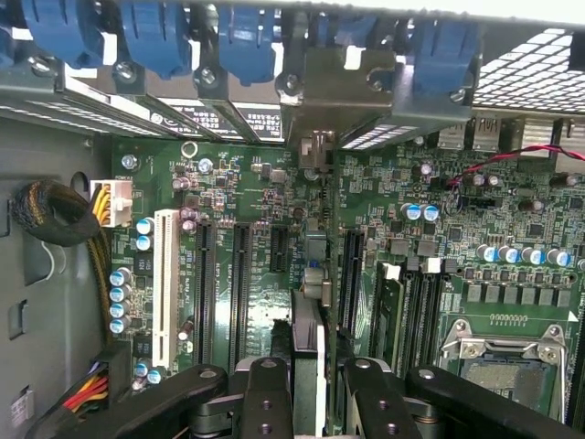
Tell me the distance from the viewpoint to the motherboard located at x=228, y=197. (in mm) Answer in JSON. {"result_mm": 199}
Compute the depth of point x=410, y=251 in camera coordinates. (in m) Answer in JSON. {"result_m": 0.201}
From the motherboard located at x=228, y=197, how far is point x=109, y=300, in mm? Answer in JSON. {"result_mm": 90}
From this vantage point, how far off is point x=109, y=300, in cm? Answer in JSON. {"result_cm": 20.2}
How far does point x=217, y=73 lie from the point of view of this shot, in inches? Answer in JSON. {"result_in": 3.4}
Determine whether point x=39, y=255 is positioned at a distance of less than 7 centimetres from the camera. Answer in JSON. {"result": false}
